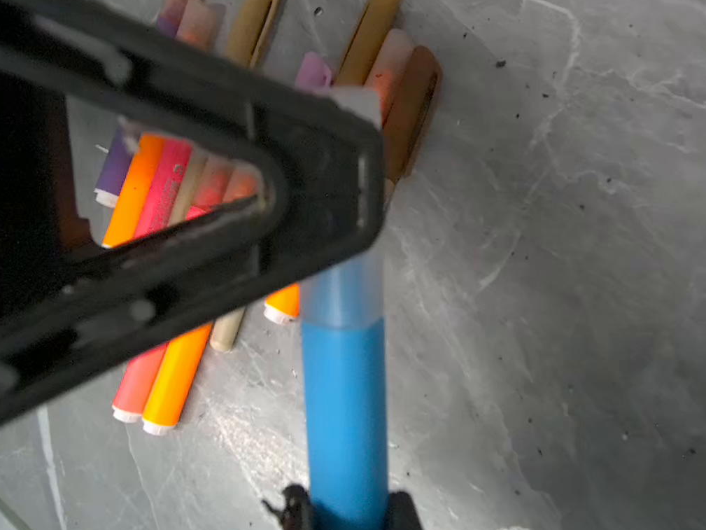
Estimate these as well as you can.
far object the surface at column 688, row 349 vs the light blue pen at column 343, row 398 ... The surface at column 688, row 349.
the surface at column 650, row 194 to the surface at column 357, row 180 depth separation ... 5 inches.
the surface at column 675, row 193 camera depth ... 7 inches.
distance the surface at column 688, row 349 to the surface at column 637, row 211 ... 2 inches.
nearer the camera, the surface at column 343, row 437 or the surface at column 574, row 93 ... The surface at column 343, row 437.
